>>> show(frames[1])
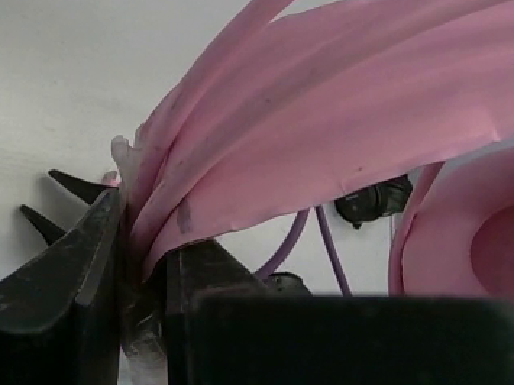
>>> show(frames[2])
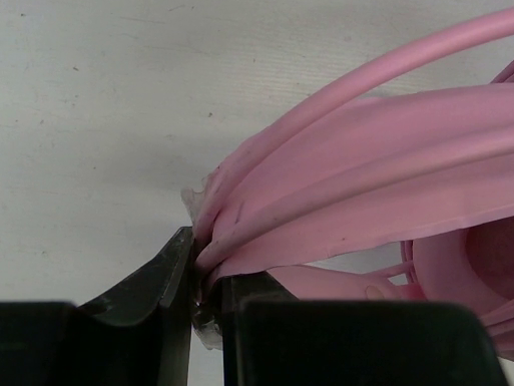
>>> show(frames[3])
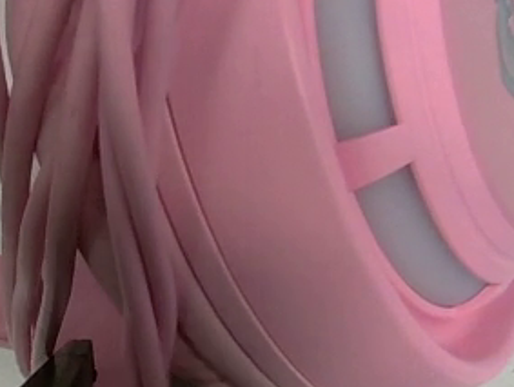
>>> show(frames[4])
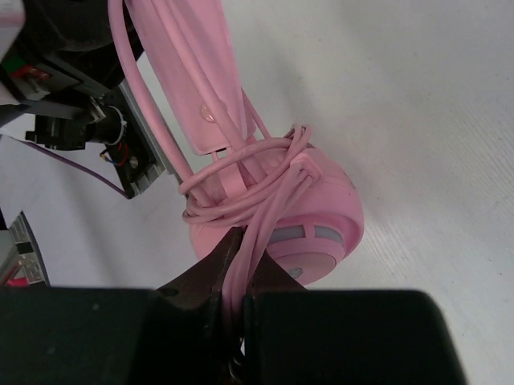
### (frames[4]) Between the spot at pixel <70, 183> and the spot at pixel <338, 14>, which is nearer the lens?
the spot at pixel <338, 14>

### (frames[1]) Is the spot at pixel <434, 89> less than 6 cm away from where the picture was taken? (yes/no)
no

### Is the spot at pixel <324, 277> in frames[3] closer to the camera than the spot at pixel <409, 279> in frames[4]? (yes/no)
yes

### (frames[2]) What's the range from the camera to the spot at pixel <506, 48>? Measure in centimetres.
27.4 cm

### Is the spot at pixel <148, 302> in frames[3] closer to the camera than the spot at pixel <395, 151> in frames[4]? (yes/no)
yes

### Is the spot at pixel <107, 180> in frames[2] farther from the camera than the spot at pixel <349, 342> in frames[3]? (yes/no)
yes

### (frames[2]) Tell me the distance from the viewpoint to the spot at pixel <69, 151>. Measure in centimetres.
26.2 cm

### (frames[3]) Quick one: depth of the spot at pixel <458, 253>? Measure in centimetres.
11.3 cm

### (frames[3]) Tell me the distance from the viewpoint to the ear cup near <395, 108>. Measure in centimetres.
10.5 cm

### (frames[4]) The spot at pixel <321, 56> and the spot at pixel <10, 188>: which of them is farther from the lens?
the spot at pixel <10, 188>

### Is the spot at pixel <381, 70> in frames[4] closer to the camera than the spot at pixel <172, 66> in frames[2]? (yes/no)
no

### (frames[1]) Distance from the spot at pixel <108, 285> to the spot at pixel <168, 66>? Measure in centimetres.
52.2 cm

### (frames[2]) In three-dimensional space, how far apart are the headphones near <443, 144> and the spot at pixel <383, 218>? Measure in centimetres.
2.2 cm

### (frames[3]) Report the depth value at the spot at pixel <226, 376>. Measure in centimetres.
11.8 cm

